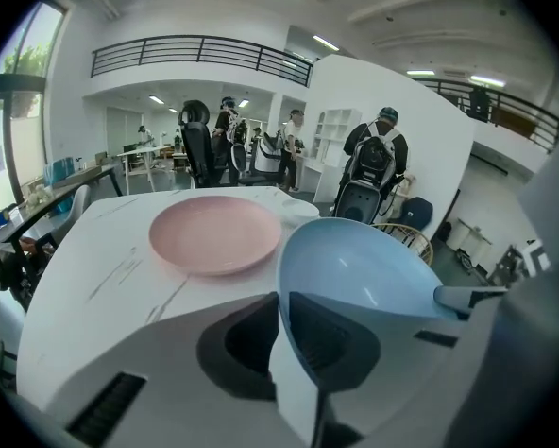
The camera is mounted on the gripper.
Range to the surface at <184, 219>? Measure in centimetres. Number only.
27.8
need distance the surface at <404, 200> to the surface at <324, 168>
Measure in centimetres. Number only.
136.9
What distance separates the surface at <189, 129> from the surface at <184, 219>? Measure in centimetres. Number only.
76.4
